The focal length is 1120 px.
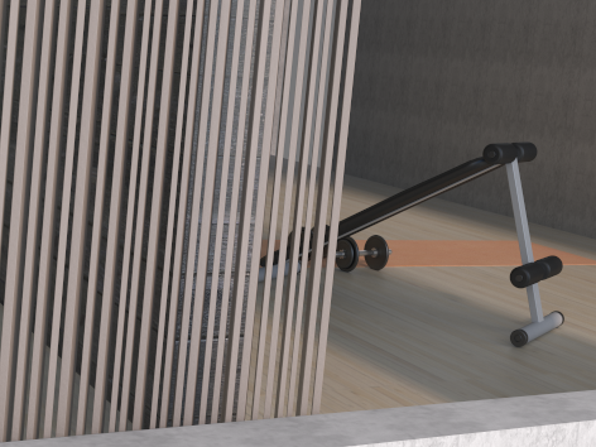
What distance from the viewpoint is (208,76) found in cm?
214

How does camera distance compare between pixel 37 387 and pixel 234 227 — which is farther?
pixel 234 227

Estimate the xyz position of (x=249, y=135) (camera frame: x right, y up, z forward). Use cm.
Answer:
(-10, 18, 224)

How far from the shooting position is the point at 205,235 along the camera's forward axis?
2.19 metres

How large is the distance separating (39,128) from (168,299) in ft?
2.93

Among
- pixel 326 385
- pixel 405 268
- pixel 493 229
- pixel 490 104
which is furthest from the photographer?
pixel 490 104

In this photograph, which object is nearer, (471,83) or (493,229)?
(493,229)

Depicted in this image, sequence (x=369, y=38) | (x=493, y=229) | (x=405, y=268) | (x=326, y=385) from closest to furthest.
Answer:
(x=326, y=385), (x=405, y=268), (x=493, y=229), (x=369, y=38)

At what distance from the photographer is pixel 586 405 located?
8.58ft

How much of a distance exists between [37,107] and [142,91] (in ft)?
0.64

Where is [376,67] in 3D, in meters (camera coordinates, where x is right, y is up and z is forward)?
(0.69, 1.37, 9.73)

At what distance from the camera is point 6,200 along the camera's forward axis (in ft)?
13.5

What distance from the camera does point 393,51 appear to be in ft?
31.2

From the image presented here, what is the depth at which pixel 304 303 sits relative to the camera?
4633mm

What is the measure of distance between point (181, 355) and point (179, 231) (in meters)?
0.25

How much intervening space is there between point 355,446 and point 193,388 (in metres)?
0.34

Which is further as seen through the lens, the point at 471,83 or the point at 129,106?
the point at 471,83

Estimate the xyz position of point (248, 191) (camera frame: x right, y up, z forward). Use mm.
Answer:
(-99, 64, 2222)

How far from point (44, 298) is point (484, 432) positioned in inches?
37.3

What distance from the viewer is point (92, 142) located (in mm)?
2087

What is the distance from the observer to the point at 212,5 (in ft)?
6.95

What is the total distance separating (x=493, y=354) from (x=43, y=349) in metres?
2.32

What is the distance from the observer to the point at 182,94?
2118 millimetres
